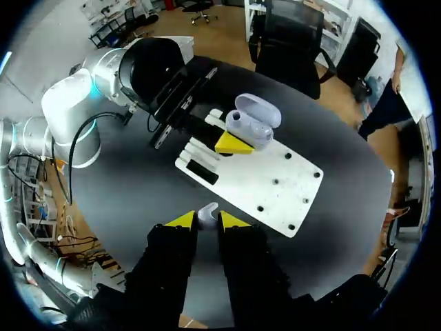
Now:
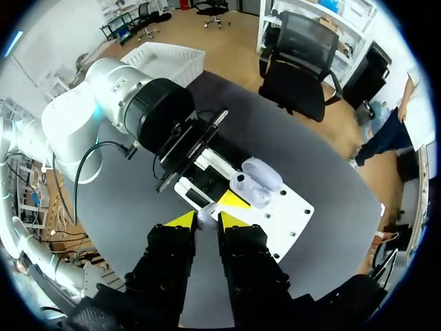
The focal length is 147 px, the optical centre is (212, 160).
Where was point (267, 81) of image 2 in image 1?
[259, 65]
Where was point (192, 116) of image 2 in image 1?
[182, 71]
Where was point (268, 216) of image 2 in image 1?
[276, 181]
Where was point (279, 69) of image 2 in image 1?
[269, 52]
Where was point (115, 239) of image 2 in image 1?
[118, 229]
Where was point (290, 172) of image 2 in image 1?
[293, 137]
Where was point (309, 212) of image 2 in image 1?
[318, 175]
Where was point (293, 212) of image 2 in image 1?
[302, 176]
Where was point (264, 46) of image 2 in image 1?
[252, 34]
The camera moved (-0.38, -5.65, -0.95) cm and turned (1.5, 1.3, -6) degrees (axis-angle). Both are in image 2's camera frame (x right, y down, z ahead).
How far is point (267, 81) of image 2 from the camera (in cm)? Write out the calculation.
Same point in image 1: (259, 65)
Lens distortion: too large to triangulate
Depth ≈ 81.8 cm
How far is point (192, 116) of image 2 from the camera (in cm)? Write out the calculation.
Same point in image 1: (182, 71)
Lens distortion: too large to triangulate
Depth ≈ 16.2 cm
